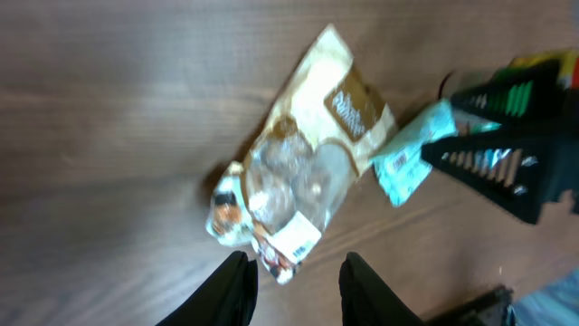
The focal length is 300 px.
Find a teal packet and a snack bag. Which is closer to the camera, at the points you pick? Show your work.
Teal packet: pixel (401, 167), depth: about 33.8 cm
Snack bag: pixel (280, 191), depth: about 26.3 cm
Comparison: 26.3 < 33.8
Closer: snack bag
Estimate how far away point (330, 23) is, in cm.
28.9
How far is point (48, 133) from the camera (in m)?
0.208
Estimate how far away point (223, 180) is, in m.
0.248
